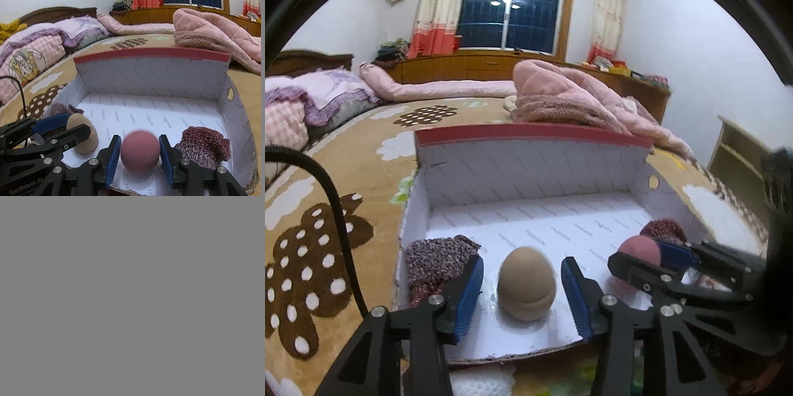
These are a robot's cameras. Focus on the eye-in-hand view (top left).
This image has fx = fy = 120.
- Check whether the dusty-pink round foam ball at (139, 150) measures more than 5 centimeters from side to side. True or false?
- false
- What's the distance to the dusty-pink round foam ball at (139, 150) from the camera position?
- approximately 9.3 centimeters
